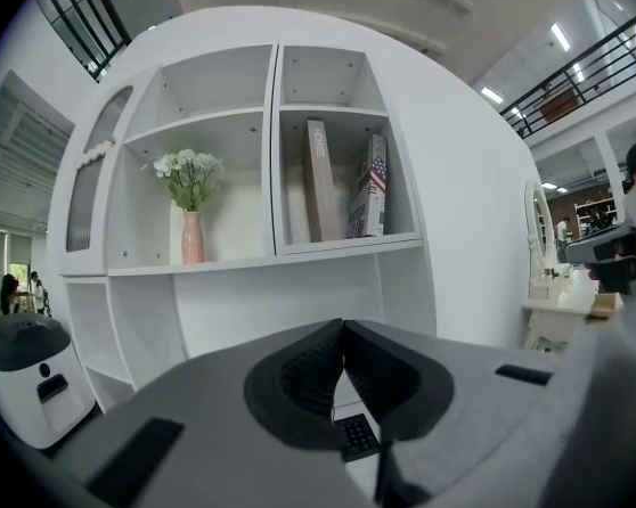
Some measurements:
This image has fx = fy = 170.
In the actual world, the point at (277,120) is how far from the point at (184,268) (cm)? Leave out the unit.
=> 32.9
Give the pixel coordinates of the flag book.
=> (368,186)
